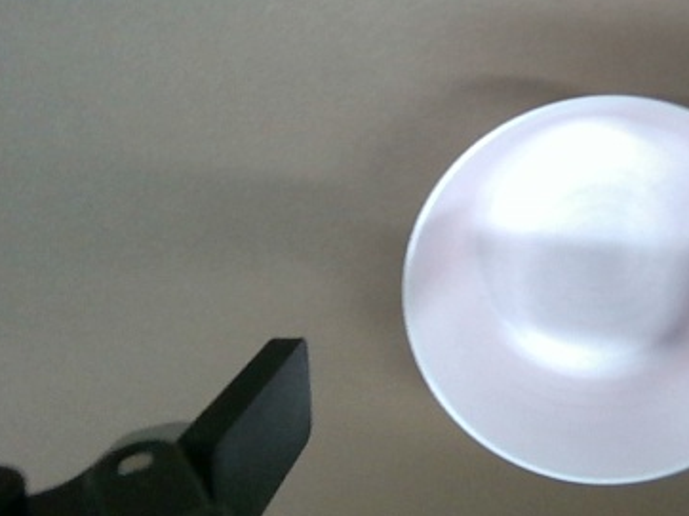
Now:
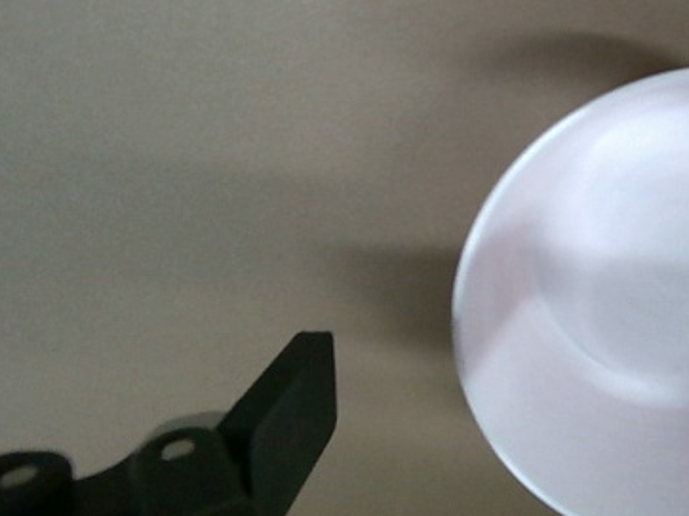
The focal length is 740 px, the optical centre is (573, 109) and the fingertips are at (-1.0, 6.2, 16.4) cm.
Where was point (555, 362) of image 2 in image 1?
[492, 335]
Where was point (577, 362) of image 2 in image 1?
[510, 335]
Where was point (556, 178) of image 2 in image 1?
[486, 183]
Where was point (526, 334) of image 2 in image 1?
[466, 311]
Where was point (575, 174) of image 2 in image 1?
[503, 180]
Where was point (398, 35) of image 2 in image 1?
[364, 83]
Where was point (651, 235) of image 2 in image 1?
[568, 232]
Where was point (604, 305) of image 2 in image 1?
[531, 290]
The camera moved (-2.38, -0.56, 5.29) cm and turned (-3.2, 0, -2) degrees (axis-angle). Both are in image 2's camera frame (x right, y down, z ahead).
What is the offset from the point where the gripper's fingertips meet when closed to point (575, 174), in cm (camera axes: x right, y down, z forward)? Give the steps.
Same point in image 1: (503, 180)
Lens distortion: small
With the camera's turn undone = (503, 180) rotated by (3.2, 0, 2) degrees = (502, 136)
Disparity in x = 502 - 575 = -73 px
Pixels from centre = 502 - 573 = -71 px
Depth = (focal length × move right - pixels from centre × move ahead) / disparity = (740 × (-2.38) - (-71) × 5.29) / (-73) = (-1761.2 - (-375.59)) / (-73) = -1385.61 / (-73) = 19.0 cm
Right of the camera = (x - centre x) × depth / focal length = (575 - 573) × 19.0 / 740 = 0.1 cm
Down from the camera = (y - centre y) × depth / focal length = (174 - 109) × 19.0 / 740 = 1.7 cm
From the fingertips = (right, down, depth) - fingertips = (0.1, 1.7, 19.0) - (-1.0, 6.2, 16.4) = (1.1, -4.5, 2.6) cm
Between the fingers? no
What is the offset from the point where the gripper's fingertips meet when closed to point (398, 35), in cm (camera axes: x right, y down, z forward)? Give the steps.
Same point in image 1: (364, 83)
Lens distortion: small
With the camera's turn undone = (364, 83) rotated by (3.2, 0, 2) degrees = (365, 34)
Disparity in x = 365 - 398 = -33 px
Pixels from centre = 365 - 573 = -208 px
Depth = (focal length × move right - pixels from centre × move ahead) / disparity = (740 × (-2.38) - (-208) × 5.29) / (-33) = (-1761.2 - (-1100.32)) / (-33) = -660.88 / (-33) = 20.0 cm
Right of the camera = (x - centre x) × depth / focal length = (398 - 573) × 20.0 / 740 = -4.7 cm
Down from the camera = (y - centre y) × depth / focal length = (35 - 109) × 20.0 / 740 = -2.0 cm
From the fingertips = (right, down, depth) - fingertips = (-4.7, -2.0, 20.0) - (-1.0, 6.2, 16.4) = (-3.7, -8.2, 3.6) cm
Between the fingers? no
